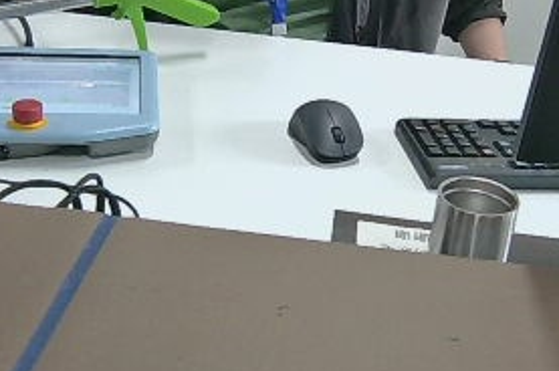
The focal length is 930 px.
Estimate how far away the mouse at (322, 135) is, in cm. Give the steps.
Real size ≈ 6.8 cm
Endpoints: (305, 153), (349, 109)
Size in the image = √((349 - 305)² + (153 - 109)²) = 62 px
Distance from the camera = focal length × real size / size in the image = 930 × 6.8 / 62 = 102.0 cm
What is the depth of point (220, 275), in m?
0.56
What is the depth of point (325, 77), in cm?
116.8
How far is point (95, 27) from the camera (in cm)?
120.3
